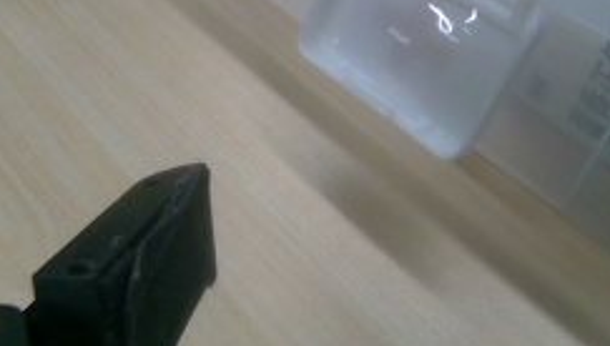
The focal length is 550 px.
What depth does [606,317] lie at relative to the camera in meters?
0.180

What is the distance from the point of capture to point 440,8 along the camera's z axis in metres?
0.149

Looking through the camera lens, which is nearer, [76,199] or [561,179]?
[561,179]

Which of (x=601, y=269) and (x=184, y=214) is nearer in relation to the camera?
(x=184, y=214)

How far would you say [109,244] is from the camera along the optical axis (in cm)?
7.3

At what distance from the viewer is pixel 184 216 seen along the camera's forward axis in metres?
0.086

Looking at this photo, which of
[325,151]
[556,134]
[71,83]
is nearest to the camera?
[556,134]

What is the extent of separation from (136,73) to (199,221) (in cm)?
18.2

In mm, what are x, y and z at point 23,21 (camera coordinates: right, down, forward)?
(-136, -74, 280)

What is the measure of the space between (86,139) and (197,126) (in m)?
0.046

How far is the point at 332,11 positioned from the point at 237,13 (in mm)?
104

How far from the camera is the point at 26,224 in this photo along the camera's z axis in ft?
0.734

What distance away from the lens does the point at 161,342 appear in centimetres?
7.9

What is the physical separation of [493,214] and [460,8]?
8.9 cm

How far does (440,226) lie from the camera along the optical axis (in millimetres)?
203

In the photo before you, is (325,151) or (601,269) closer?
(601,269)

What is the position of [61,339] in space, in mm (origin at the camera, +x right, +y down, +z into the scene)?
(-29, 20, 69)

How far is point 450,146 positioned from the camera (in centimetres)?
15.5

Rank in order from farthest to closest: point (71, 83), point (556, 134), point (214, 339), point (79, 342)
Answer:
point (71, 83), point (214, 339), point (556, 134), point (79, 342)

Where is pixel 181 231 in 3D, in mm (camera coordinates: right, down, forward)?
(-18, 9, 86)

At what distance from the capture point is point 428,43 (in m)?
0.155

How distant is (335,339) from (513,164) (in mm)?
92

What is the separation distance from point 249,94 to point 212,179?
44mm
